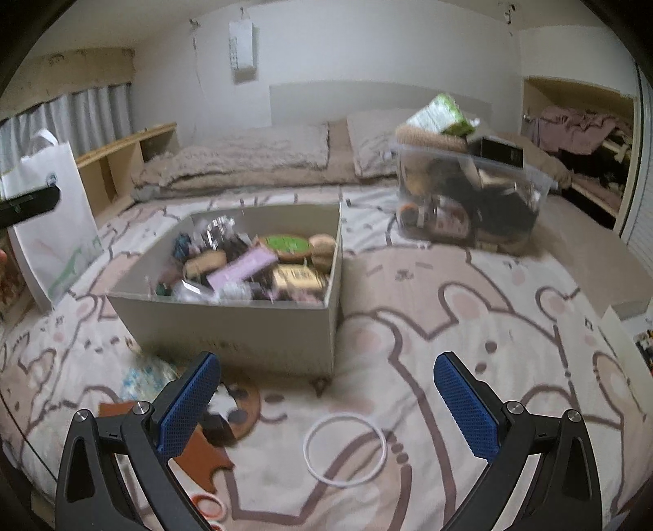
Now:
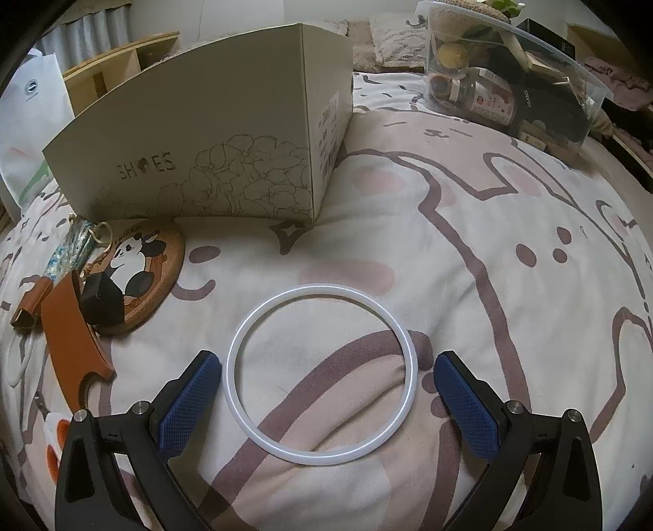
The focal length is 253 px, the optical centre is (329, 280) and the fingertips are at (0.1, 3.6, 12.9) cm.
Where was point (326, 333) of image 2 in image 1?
[345, 434]
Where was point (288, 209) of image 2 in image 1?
[318, 373]
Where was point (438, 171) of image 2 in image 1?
[403, 322]
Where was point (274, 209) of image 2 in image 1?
[310, 372]
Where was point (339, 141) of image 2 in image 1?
[337, 304]
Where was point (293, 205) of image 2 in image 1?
[321, 371]
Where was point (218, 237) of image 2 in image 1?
[280, 389]
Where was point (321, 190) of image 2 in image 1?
[333, 356]
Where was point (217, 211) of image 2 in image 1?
[275, 371]
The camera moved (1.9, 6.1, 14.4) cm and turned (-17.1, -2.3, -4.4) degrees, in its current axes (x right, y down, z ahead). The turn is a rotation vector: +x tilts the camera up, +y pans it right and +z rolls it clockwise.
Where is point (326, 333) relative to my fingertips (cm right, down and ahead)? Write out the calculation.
Same point in image 1: (345, 434)
Lens distortion: too large to triangulate
Depth by eye ~ 10.9 cm
Right of the camera = (x - centre x) * depth / focal length = (326 - 329) * 10.9 / 253 = -0.1 cm
Down from the camera = (y - centre y) * depth / focal length = (333 - 280) * 10.9 / 253 = 2.3 cm
From the fingertips = (right, down, depth) - fingertips = (-0.1, 2.3, 10.9) - (0.1, 3.6, 12.9) = (-0.2, -1.3, -2.0) cm
Would closing now pinch that exact spot? no
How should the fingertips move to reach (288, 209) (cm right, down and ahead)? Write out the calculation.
Same point in image 1: (318, 373)
Lens distortion: too large to triangulate
Depth by eye ~ 14.6 cm
Right of the camera ~ -2.4 cm
Down from the camera ~ -4.3 cm
From the fingertips = (right, down, depth) - fingertips = (-2.4, -4.3, 14.6) - (0.1, 3.6, 12.9) = (-2.5, -7.9, 1.7) cm
Would closing now pinch that exact spot? no
